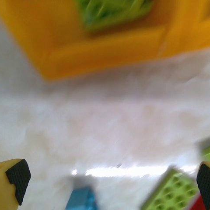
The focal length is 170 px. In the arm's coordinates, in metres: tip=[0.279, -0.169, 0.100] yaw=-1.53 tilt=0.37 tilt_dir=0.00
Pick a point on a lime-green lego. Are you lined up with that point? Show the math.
Lime-green lego: at (174, 192)
Spot straight below the gripper: (111, 131)
Gap right in the image ≈ 0.066 m
Gap up in the image ≈ -0.063 m
Image right, in the arm's axes = (cos(yaw), sin(yaw)) = (cos(-1.53), sin(-1.53)) = (0.041, -0.999)
Image up, in the arm's axes = (-sin(yaw), cos(yaw)) = (0.999, 0.041)
Move = gap right × image right + gap up × image up = 0.066 × (0.041, -0.999) + (-0.063) × (0.999, 0.041) = (-0.060, -0.069) m
Target = tip + move = (0.279, -0.169) + (-0.060, -0.069) = (0.219, -0.238) m
Length of the move = √((-0.060)² + (-0.069)²) = 0.091 m
Lined up (within 0.02 m)? 0.091 ≥ 0.02, so no
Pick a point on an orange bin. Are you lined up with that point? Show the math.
Orange bin: at (105, 48)
Spot straight below the gripper: (111, 131)
Gap right in the image ≈ -0.005 m
Gap up in the image ≈ 0.076 m
Image right, in the arm's axes = (cos(yaw), sin(yaw)) = (cos(-1.53), sin(-1.53)) = (0.041, -0.999)
Image up, in the arm's axes = (-sin(yaw), cos(yaw)) = (0.999, 0.041)
Move = gap right × image right + gap up × image up = -0.005 × (0.041, -0.999) + 0.076 × (0.999, 0.041) = (0.076, 0.008) m
Target = tip + move = (0.279, -0.169) + (0.076, 0.008) = (0.355, -0.161) m
Length of the move = √(0.076² + 0.008²) = 0.076 m
Lined up (within 0.02 m)? 0.076 ≥ 0.02, so no
